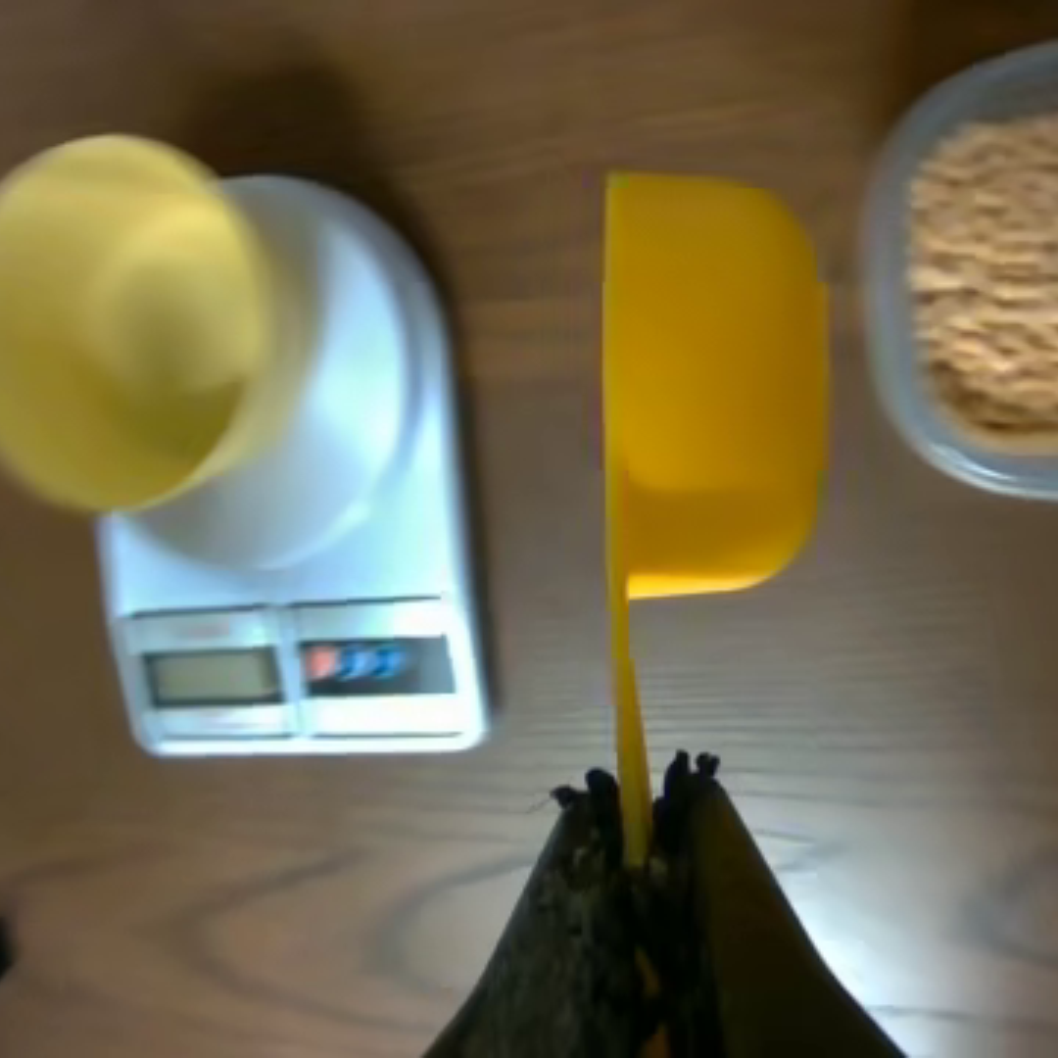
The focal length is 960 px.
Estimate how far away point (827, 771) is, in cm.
34.6
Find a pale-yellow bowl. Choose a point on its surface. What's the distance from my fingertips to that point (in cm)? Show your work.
Where the fingertips would meet: at (617, 874), depth ≈ 9.5 cm
Pale-yellow bowl: at (101, 318), depth ≈ 35.0 cm
Forward = object depth - fingertip depth = 35.0 - 9.5 = 25.5 cm
Right of the fingertips ≈ -19.1 cm
Down from the fingertips ≈ -11.1 cm
Straight-line distance = √(forward² + right² + down²) = √(25.5² + (-19.1)² + (-11.1)²) = 33.7 cm
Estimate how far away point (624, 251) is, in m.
0.112
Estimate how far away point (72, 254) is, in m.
0.334
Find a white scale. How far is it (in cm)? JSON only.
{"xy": [292, 662], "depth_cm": 37.0}
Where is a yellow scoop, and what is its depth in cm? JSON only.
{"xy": [712, 383], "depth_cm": 11.3}
